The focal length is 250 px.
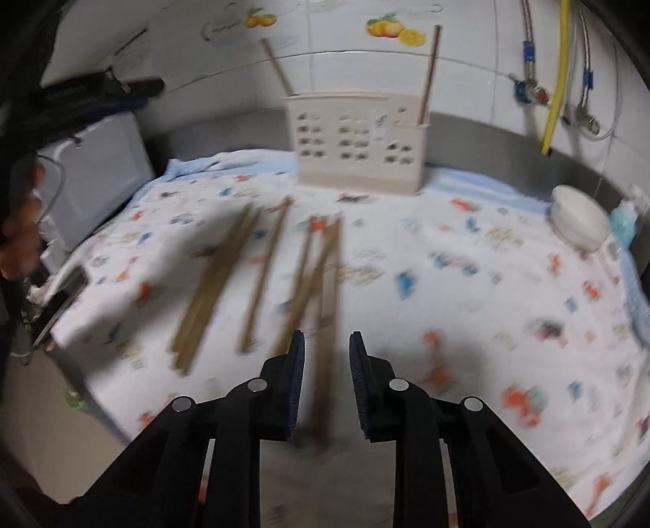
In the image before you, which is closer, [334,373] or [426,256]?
[334,373]

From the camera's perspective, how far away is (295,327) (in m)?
0.197

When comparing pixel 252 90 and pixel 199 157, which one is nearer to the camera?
pixel 252 90

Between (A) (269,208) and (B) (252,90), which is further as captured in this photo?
(B) (252,90)

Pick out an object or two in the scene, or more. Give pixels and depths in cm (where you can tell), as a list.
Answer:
- white bowl (579, 221)
- cream slotted utensil holder (360, 142): 29.9 cm
- grey appliance (97, 174)

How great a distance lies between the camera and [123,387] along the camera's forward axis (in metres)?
0.154

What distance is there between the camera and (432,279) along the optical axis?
0.223 meters

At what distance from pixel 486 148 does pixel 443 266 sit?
0.980 ft

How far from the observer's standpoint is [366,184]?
13.45 inches

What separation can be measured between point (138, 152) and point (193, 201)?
292 millimetres

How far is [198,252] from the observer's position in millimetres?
278

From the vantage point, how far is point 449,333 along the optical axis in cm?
18.1

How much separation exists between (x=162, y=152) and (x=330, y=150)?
493 mm

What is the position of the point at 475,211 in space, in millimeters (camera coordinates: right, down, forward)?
(219, -94, 307)

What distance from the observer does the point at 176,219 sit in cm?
34.3

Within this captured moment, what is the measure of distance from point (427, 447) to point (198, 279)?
0.838 feet

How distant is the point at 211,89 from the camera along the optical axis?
0.389 meters

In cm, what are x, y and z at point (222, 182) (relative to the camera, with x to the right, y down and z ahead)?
(-19.1, -17.6, 41.8)
